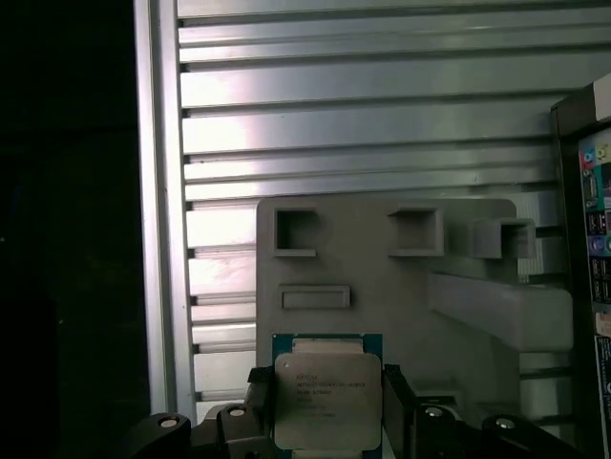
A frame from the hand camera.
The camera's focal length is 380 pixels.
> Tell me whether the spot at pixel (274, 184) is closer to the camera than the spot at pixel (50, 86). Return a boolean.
true
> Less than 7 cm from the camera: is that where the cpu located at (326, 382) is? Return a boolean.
false
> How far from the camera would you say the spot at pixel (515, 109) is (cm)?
32.6
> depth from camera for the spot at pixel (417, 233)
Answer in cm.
31.4
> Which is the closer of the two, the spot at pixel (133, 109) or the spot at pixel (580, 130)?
spot at pixel (580, 130)
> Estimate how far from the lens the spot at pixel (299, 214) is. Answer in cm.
31.5
